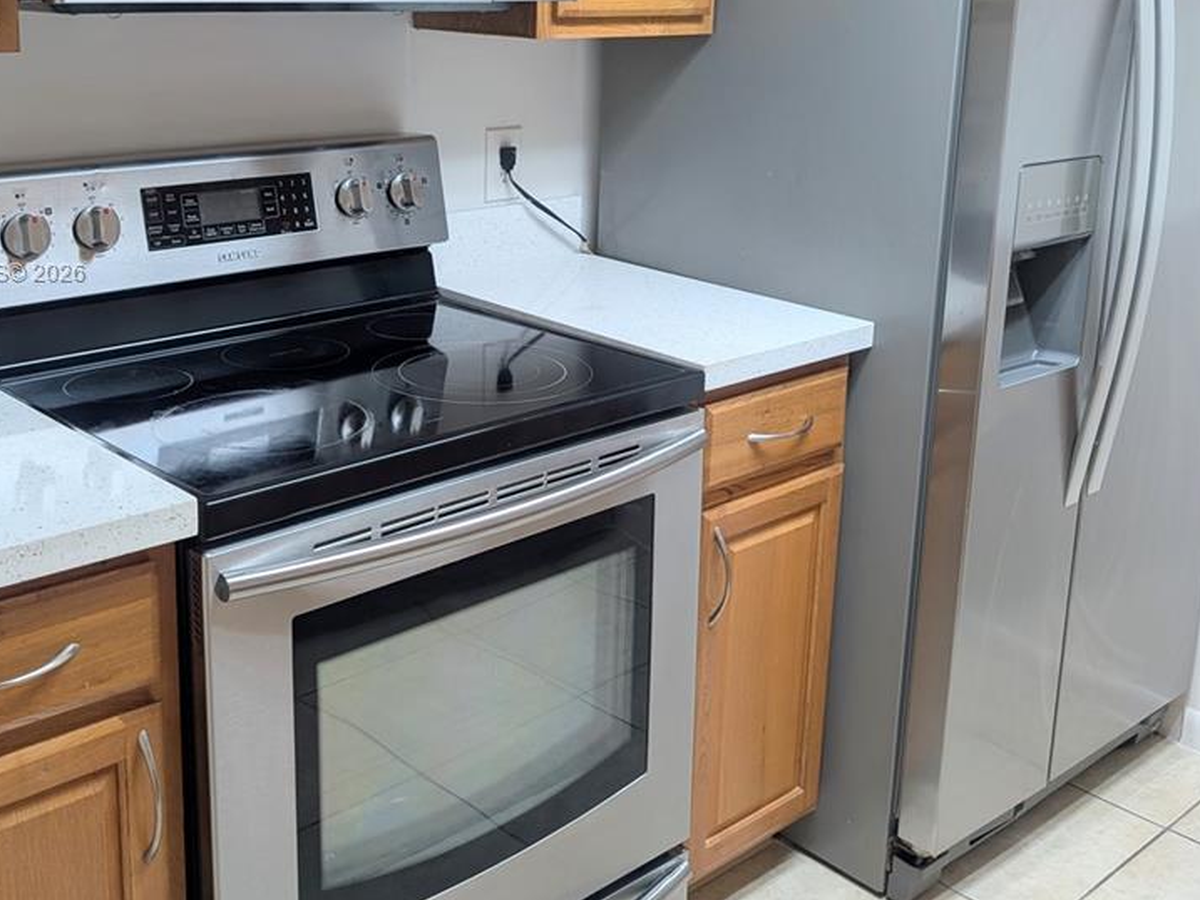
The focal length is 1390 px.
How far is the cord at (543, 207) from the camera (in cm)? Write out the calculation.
Edge pixels: (500, 145), (585, 252)
True size: about 24.5 cm
Size in the image = sqrt((585 - 500)^2 + (252 - 145)^2) = 137 px
Distance = focal length * true size / size in the image = 1390 * 24.5 / 137 = 248.6 cm
